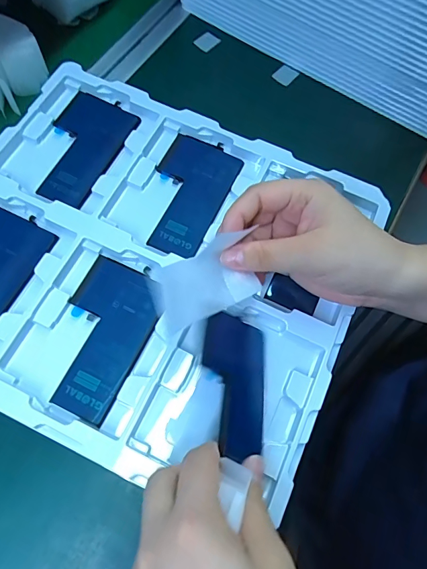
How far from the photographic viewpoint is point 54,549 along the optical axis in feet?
0.844

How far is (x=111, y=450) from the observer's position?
0.252m

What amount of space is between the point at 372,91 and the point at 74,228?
316 mm

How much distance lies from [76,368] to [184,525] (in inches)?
5.39

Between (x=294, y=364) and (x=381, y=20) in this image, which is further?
(x=381, y=20)

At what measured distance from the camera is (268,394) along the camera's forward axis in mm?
280

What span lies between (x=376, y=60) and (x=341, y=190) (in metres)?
0.143

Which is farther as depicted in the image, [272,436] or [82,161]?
[82,161]

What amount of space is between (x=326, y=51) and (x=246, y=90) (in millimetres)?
95

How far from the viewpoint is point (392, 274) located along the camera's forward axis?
24.6cm

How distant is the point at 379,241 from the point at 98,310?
201 mm

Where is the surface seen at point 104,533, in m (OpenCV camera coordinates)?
(-0.073, 0.166, 0.262)

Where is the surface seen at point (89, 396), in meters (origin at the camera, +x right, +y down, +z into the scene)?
(-0.084, 0.076, 0.267)

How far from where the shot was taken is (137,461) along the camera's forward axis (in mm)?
251

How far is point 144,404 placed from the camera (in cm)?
26.6

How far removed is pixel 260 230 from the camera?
0.286 meters

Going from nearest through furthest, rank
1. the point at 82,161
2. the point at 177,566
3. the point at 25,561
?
the point at 177,566 < the point at 25,561 < the point at 82,161

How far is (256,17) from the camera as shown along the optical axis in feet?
1.325

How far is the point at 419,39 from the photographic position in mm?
333

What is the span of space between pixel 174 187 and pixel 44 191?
4.20 inches

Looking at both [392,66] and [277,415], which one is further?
[392,66]

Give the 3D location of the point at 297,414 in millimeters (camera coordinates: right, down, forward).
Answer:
(58, 89, 269)

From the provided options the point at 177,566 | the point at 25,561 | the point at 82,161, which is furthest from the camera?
the point at 82,161
